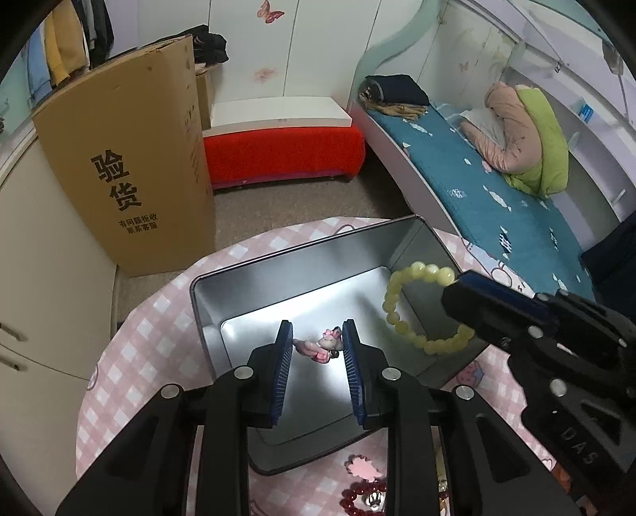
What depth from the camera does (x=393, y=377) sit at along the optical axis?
2.93 inches

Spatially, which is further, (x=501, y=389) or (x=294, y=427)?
(x=501, y=389)

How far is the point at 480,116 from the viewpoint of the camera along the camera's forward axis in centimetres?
97.0

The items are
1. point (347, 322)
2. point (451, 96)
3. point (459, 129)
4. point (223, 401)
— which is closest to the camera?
point (223, 401)

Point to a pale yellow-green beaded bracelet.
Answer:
(410, 306)

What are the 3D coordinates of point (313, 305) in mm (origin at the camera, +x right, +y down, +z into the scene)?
(-5, 29, 180)

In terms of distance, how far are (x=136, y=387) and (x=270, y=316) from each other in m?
0.119

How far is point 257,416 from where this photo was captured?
0.210ft

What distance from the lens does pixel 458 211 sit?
28.24 inches

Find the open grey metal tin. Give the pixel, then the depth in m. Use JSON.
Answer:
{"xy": [278, 290], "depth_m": 0.155}

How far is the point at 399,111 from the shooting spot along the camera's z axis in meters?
1.003

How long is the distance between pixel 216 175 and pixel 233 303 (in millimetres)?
1056

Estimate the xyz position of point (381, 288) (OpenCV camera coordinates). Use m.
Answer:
(0.050, 0.018, 0.194)

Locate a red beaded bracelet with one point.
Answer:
[360, 496]

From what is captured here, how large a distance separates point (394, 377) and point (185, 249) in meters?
0.940

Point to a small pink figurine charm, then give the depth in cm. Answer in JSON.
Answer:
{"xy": [318, 345], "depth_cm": 12.7}

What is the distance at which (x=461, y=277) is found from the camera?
10.4 centimetres

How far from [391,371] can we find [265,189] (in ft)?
4.124

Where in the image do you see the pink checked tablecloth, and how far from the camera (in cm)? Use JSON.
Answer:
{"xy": [131, 357], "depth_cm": 13.4}

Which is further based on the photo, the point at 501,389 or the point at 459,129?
the point at 459,129

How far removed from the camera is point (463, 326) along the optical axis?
0.109m

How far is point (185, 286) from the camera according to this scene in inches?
6.72
